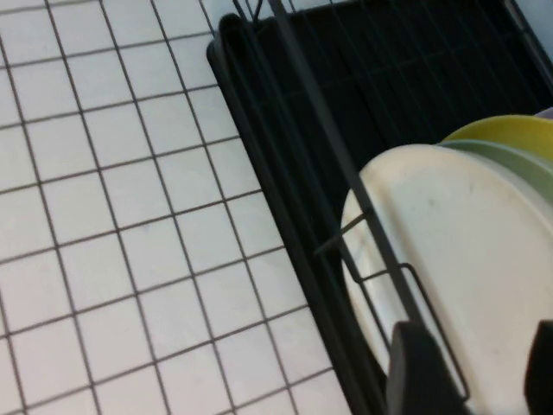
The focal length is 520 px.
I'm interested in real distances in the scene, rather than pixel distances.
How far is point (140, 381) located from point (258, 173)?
0.17 m

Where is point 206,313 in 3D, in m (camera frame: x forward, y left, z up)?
(0.374, 0.045, -0.072)

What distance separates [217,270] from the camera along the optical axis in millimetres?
382

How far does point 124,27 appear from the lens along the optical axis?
1.376 ft

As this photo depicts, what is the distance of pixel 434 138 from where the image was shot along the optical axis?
443 millimetres

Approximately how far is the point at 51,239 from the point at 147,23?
0.19m

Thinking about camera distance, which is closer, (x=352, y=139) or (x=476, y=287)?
(x=476, y=287)

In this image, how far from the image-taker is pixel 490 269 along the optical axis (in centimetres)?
28.4

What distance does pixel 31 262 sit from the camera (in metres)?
0.35

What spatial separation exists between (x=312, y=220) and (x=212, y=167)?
87 millimetres

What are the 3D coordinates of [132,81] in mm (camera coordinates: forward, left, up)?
(407, 106, 103)

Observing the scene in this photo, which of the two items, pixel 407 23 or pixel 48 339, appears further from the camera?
pixel 407 23

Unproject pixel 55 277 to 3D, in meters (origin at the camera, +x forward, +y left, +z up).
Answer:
(0.355, 0.144, -0.043)

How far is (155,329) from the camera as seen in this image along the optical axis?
14.31 inches

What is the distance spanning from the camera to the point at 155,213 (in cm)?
38.2

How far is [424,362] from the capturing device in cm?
9.4

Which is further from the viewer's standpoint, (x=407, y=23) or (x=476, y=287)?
(x=407, y=23)

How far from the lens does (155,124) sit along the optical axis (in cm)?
40.2

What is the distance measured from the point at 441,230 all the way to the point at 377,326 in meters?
0.09

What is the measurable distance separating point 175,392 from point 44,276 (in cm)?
11.8

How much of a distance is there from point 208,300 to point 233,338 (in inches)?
1.29
